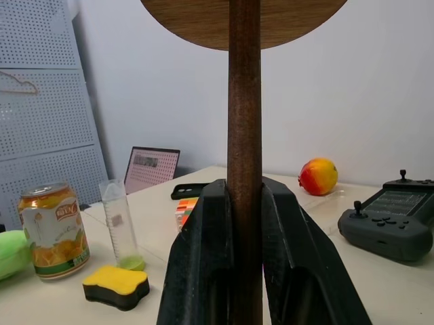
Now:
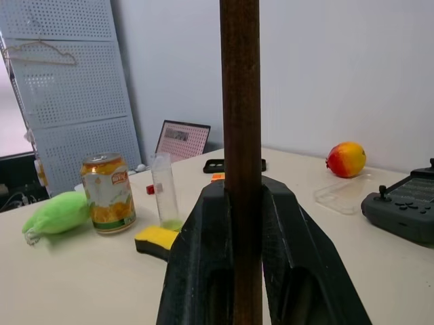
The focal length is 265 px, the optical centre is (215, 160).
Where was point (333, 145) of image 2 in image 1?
[304, 162]
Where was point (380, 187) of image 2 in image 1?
[355, 202]
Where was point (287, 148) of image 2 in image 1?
hidden
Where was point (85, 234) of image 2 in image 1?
[26, 282]
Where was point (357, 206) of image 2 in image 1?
[333, 225]
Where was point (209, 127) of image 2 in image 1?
[178, 152]
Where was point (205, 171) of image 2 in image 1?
[172, 197]
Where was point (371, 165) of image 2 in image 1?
[344, 181]
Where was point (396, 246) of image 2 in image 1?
[378, 267]
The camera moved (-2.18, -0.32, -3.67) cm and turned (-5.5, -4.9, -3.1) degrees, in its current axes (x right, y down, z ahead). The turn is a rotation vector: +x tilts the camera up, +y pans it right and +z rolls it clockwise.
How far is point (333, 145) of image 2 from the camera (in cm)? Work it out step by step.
Same point in image 1: (304, 162)
Lens distortion: small
With the camera's turn undone = (304, 162) rotated by (5.5, 4.9, 3.1) degrees = (331, 142)
Disparity in y = 142 − 145 = -3 px, too small to triangulate
Depth by eye ≈ 63.1 cm
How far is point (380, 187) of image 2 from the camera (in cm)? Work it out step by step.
Same point in image 1: (355, 202)
Lens distortion: small
With the camera's turn undone = (355, 202) rotated by (5.5, 4.9, 3.1) degrees = (382, 186)
Disparity in x = 382 − 380 = 2 px, too small to triangulate
Depth by eye ≈ 36.0 cm
